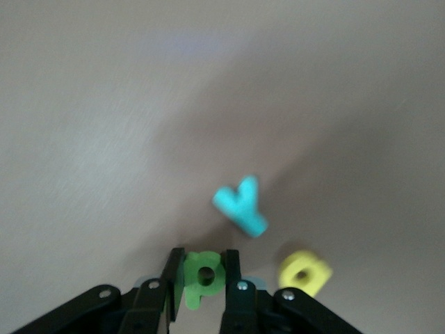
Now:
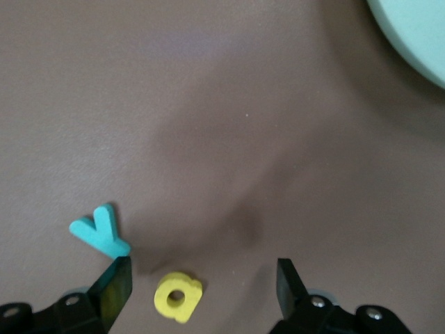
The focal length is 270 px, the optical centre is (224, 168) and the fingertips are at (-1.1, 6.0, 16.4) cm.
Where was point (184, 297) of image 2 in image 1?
[311, 275]
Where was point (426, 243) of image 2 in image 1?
out of view
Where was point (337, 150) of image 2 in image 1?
out of view
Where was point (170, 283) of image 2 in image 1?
[298, 261]
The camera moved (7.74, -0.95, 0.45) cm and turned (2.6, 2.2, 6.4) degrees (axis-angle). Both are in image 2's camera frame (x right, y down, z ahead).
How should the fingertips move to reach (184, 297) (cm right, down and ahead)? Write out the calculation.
Same point in image 1: (311, 275)
Lens distortion: small
Without the rotation = (311, 275) rotated by (-2.6, -2.2, -6.4) degrees = (313, 278)
Shift in x = 313 - 184 = 129 px
Pixels from centre = 313 - 224 = 89 px
Depth = (focal length * move right - pixels from centre * move ahead) / shift = (270 * 7.74 - 89 * 0.45) / 129 = (2089.8 - 40.05) / 129 = 2049.75 / 129 = 15.9 cm
Right of the camera = (x - centre x) * depth / focal length = (184 - 224) * 15.9 / 270 = -2.4 cm
Down from the camera = (y - centre y) * depth / focal length = (297 - 168) * 15.9 / 270 = 7.6 cm
From the fingertips = (right, down, depth) - fingertips = (-2.4, 7.6, 15.9) - (-1.1, 6.0, 16.4) = (-1.3, 1.6, -0.5) cm
Would the fingertips close on that exact spot? maybe
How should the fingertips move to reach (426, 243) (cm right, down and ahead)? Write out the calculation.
Same point in image 1: out of view, so can't triangulate
Depth by eye: about 17.1 cm
Right of the camera: about 13.0 cm
Down from the camera: about 4.8 cm
From the fingertips = (right, down, depth) - fingertips = (13.0, 4.8, 17.1) - (-1.1, 6.0, 16.4) = (14.1, -1.2, 0.7) cm
Would the fingertips close on that exact spot? no
